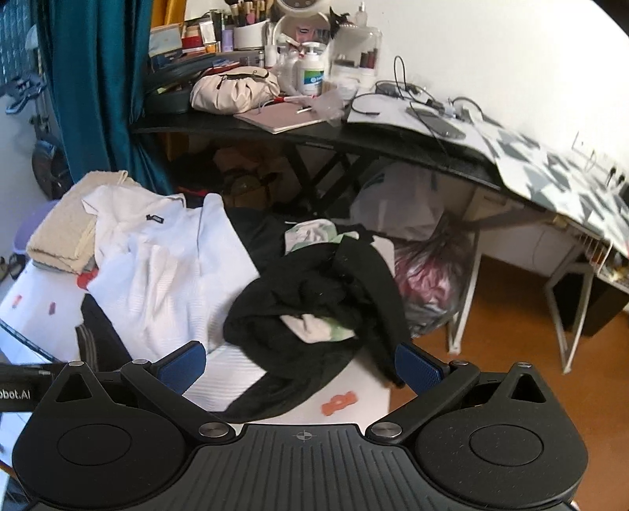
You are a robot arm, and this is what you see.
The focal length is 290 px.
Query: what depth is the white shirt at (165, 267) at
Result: roughly 53.1 cm
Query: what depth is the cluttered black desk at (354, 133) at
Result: roughly 61.4 cm
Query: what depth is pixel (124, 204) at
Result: roughly 67.7 cm
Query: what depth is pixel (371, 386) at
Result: roughly 47.0 cm
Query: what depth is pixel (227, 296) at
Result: roughly 50.0 cm
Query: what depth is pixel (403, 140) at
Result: roughly 59.3 cm
